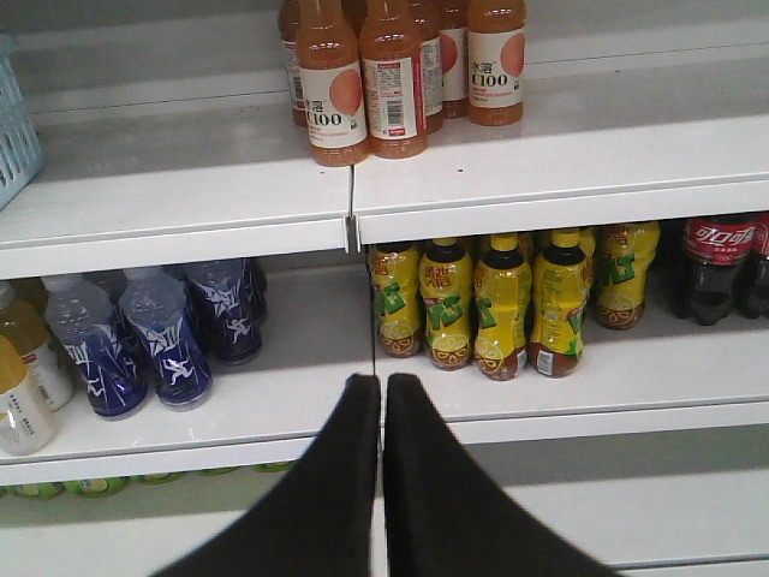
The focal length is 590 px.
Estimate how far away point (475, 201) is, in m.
0.552
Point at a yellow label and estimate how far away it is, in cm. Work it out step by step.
Position in the image: (559, 285)
Edges: (535, 302), (583, 306)
Size in the image = sqrt((583 - 535)^2 + (306 - 302)^2) = 48 px
Real size: about 5.4 cm
Depth = focal length * real size / size in the image = 590 * 5.4 / 48 = 66.4 cm
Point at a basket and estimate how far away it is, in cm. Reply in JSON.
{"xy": [19, 147], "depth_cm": 65.3}
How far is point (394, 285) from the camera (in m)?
0.748
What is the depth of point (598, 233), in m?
0.764
